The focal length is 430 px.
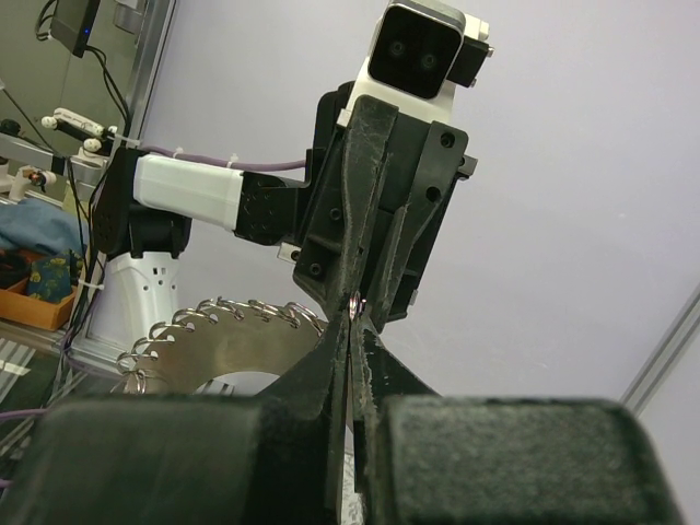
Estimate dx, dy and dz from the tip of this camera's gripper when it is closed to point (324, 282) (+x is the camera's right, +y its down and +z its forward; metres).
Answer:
(-0.014, -0.011, 0.059)

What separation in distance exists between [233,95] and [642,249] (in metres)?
0.739

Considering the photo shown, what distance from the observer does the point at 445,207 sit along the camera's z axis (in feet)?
0.764

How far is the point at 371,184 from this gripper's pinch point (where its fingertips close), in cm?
7.1

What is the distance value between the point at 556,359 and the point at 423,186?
2.393ft

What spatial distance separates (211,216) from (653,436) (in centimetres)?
85.1

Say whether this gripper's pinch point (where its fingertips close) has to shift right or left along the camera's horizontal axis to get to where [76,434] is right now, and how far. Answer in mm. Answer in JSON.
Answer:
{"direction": "left", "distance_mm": 21}

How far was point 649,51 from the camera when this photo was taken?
655mm

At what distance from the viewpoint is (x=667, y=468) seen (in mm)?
723

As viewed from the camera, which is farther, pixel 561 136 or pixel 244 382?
pixel 244 382

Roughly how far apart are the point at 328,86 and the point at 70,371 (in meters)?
0.635

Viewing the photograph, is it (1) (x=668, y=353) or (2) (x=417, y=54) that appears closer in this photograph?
(2) (x=417, y=54)

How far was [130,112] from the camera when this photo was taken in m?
0.653

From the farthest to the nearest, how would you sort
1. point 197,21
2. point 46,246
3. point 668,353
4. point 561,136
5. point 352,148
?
point 46,246 → point 668,353 → point 561,136 → point 197,21 → point 352,148

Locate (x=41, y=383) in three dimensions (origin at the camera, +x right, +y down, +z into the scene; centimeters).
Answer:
(-50.5, 18.7, 68.2)

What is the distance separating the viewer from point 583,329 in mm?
789

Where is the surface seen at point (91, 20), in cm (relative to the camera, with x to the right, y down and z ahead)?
(-29.8, -28.1, 48.0)

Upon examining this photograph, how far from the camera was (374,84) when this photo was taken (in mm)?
232

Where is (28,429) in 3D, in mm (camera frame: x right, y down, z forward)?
(-434, 216, 566)

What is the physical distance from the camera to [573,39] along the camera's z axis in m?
0.651

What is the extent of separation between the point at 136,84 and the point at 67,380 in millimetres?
489

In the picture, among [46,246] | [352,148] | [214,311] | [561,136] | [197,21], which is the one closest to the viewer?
[214,311]

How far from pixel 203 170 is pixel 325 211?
0.723ft

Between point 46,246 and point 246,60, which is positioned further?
point 46,246

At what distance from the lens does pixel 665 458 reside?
73.3cm

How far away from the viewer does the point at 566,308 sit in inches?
30.61

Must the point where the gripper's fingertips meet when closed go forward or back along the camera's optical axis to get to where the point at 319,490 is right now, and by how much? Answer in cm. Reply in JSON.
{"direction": "back", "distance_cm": 9.3}
